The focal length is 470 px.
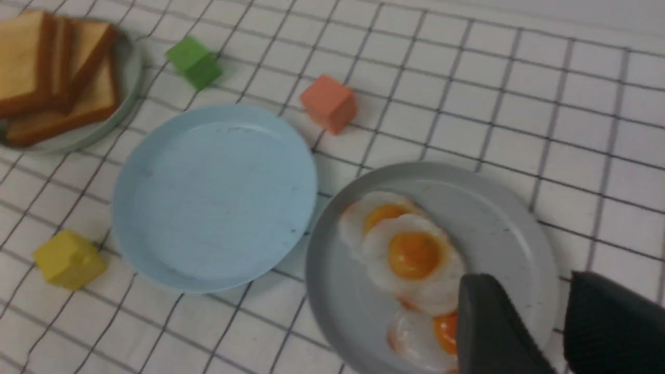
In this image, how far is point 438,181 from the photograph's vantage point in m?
0.40

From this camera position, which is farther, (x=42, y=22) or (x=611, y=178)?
(x=42, y=22)

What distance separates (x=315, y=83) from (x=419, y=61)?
11.3cm

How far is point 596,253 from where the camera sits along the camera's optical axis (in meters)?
0.36

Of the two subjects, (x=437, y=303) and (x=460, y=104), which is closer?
(x=437, y=303)

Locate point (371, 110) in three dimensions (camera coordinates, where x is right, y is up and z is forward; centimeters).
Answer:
(2.7, 8.2, 45.4)

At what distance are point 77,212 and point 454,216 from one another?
0.35 metres

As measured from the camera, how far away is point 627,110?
0.41 metres

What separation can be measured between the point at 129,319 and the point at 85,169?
170 mm

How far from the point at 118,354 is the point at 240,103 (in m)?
0.26

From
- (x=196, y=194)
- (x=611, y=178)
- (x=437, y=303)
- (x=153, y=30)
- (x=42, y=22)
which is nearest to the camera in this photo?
(x=437, y=303)

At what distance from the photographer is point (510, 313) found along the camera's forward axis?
9.1cm

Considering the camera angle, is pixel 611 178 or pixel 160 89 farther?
pixel 160 89

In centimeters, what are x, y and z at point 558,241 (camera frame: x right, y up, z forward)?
(16.8, -3.6, 37.0)

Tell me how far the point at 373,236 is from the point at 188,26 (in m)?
0.35

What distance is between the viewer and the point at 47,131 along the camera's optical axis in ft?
1.58

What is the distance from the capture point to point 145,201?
44.1 centimetres

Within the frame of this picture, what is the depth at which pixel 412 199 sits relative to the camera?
15.81 inches

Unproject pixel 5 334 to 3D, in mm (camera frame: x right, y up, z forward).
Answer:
(-292, -120, 408)

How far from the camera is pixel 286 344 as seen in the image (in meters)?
0.37

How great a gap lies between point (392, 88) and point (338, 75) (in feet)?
0.19

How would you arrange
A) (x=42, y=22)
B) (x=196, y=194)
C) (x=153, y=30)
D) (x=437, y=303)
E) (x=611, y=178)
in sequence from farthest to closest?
(x=153, y=30), (x=42, y=22), (x=196, y=194), (x=611, y=178), (x=437, y=303)

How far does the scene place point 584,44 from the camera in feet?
1.48
